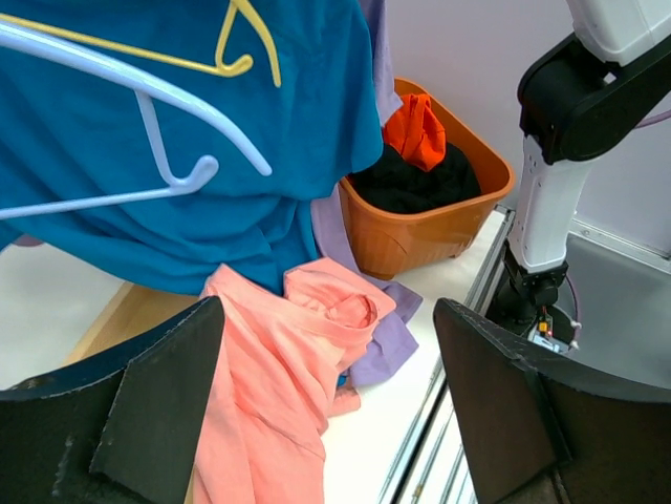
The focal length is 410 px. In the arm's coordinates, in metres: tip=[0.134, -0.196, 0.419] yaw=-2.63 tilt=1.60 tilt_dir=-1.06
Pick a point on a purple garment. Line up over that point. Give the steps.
Purple garment: pixel (382, 336)
Going straight down, the gripper lands: below the picture
Error right in the picture ~ 0.101 m
Error up in the picture ~ 0.216 m
Picture right, in the arm's axes = (cos(yaw), sin(yaw)) = (cos(-2.63), sin(-2.63)) = (-0.872, -0.490)
Picture up, in the arm's axes = (-sin(yaw), cos(yaw)) = (0.490, -0.872)
Move = error right * picture right + error up * picture up = 0.101 * (-0.872, -0.490) + 0.216 * (0.490, -0.872) = (0.018, -0.238) m
Target = tip + move = (0.134, -0.196) + (0.018, -0.238) = (0.152, -0.434) m
Length of the move = sqrt(0.018**2 + (-0.238)**2) = 0.239 m
Already lined up (within 0.02 m)? 0.239 >= 0.02, so no
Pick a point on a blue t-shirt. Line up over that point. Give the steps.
Blue t-shirt: pixel (304, 116)
Going straight down, the gripper lands: below the picture
Error right in the picture ~ -0.023 m
Error up in the picture ~ 0.298 m
Picture right, in the arm's axes = (cos(yaw), sin(yaw)) = (cos(-2.63), sin(-2.63)) = (-0.872, -0.490)
Picture up, in the arm's axes = (-sin(yaw), cos(yaw)) = (0.490, -0.872)
Move = error right * picture right + error up * picture up = -0.023 * (-0.872, -0.490) + 0.298 * (0.490, -0.872) = (0.166, -0.249) m
Target = tip + move = (0.134, -0.196) + (0.166, -0.249) = (0.300, -0.445) m
Length of the move = sqrt(0.166**2 + (-0.249)**2) = 0.299 m
Already lined up (within 0.02 m)? 0.299 >= 0.02, so no
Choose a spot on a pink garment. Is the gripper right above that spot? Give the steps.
Pink garment: pixel (273, 368)
Going straight down, the gripper lands: below the picture
Error right in the picture ~ -0.040 m
Error up in the picture ~ 0.113 m
Picture right, in the arm's axes = (cos(yaw), sin(yaw)) = (cos(-2.63), sin(-2.63)) = (-0.872, -0.490)
Picture up, in the arm's axes = (-sin(yaw), cos(yaw)) = (0.490, -0.872)
Move = error right * picture right + error up * picture up = -0.040 * (-0.872, -0.490) + 0.113 * (0.490, -0.872) = (0.090, -0.079) m
Target = tip + move = (0.134, -0.196) + (0.090, -0.079) = (0.224, -0.275) m
Length of the move = sqrt(0.090**2 + (-0.079)**2) = 0.120 m
Lined up (within 0.02 m)? 0.120 >= 0.02, so no
